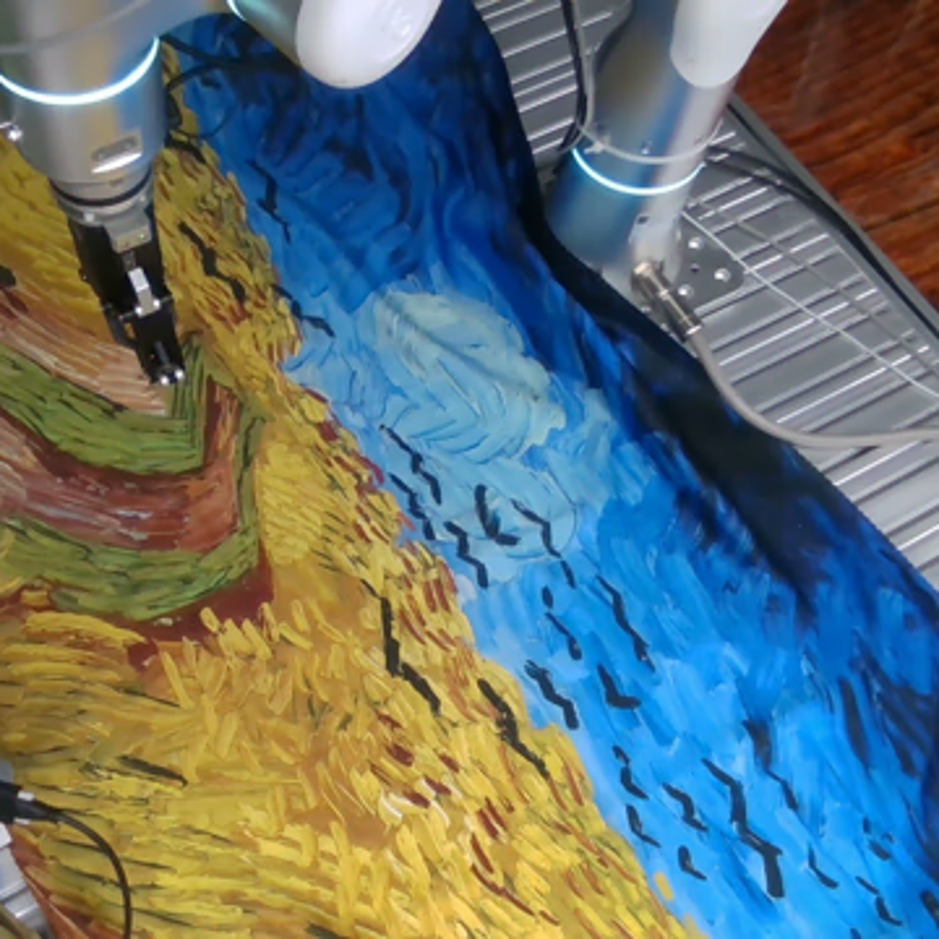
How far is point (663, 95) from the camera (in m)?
0.981
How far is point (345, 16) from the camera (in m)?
0.611
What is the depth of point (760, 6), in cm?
91.0
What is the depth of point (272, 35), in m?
0.649
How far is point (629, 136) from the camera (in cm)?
103.0
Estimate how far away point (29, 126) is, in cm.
70.6
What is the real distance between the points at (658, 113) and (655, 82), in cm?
3.2
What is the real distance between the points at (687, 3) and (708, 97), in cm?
11.9
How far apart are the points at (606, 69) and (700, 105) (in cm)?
8.3
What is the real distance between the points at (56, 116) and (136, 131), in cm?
4.9
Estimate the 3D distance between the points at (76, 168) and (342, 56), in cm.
19.1
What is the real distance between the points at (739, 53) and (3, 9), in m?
0.603
